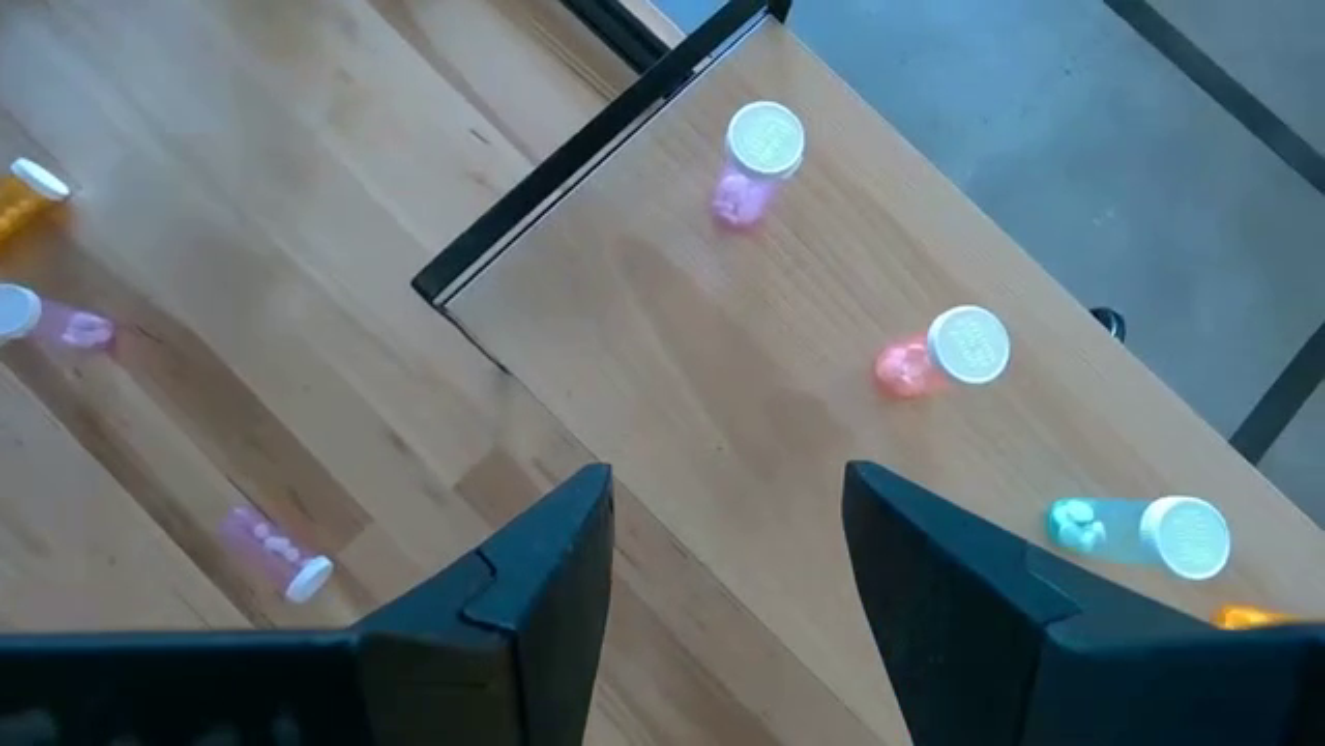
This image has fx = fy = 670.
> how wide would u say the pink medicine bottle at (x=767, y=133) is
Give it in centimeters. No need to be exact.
2 cm
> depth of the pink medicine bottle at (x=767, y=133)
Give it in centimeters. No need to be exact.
23 cm
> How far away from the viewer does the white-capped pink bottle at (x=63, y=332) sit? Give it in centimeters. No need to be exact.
40 cm
